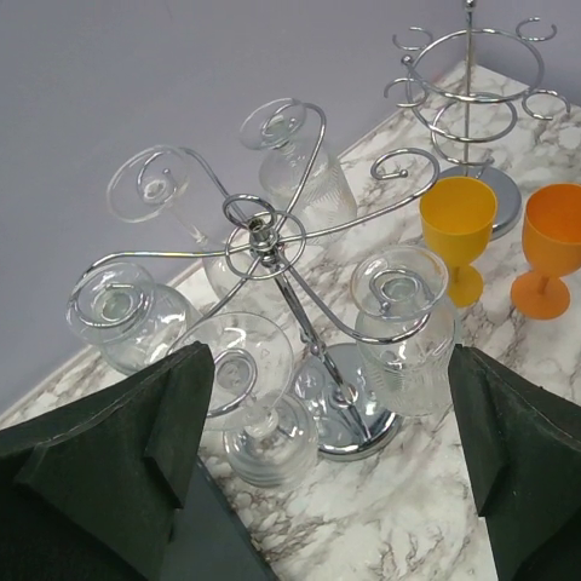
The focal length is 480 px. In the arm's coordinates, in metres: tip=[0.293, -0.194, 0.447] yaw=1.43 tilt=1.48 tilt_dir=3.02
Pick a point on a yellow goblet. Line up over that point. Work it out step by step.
Yellow goblet: pixel (458, 218)
Where the gripper would land: (406, 542)
Error right in the image ≈ 0.089 m
Error up in the image ≈ 0.322 m
Image right, in the arm's axes = (cos(yaw), sin(yaw)) = (cos(1.43), sin(1.43)) = (0.140, 0.990)
Image up, in the arm's axes = (-sin(yaw), cos(yaw)) = (-0.990, 0.140)
Move = error right × image right + error up × image up = 0.089 × (0.140, 0.990) + 0.322 × (-0.990, 0.140) = (-0.306, 0.133) m
New position = tip + move = (0.293, -0.194) + (-0.306, 0.133) = (-0.013, -0.061) m
Length of the move = √((-0.306)² + 0.133²) = 0.334 m
Lined up before moving (within 0.02 m)? 0.334 ≥ 0.02, so no
